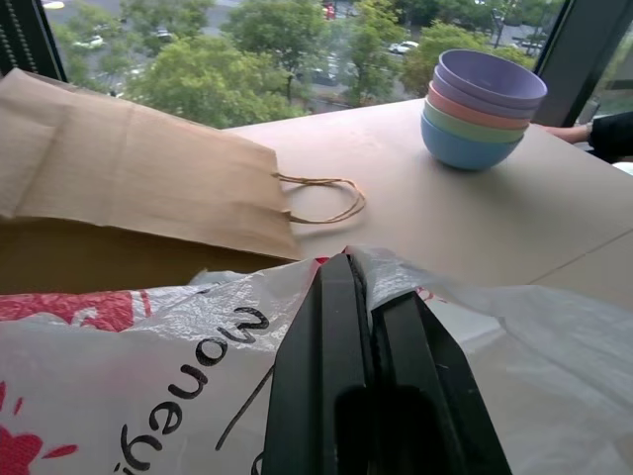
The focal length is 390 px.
* **brown paper bag pixel:** (138, 177)
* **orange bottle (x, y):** not in frame
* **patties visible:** no
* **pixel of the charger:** charger not visible
